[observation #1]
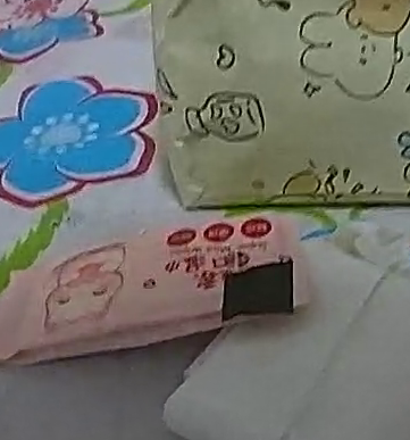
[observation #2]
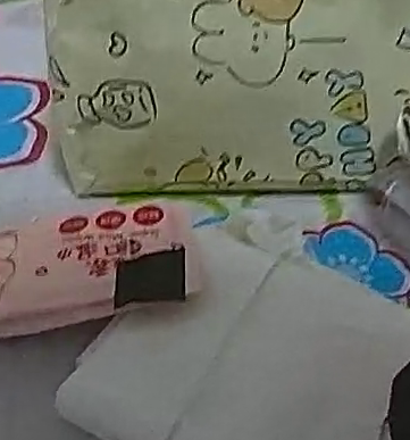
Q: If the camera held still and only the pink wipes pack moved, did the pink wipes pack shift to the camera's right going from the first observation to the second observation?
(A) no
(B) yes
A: (A)
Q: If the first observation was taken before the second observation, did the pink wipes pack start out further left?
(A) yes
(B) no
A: (B)
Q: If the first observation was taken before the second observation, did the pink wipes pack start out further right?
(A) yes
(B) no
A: (A)
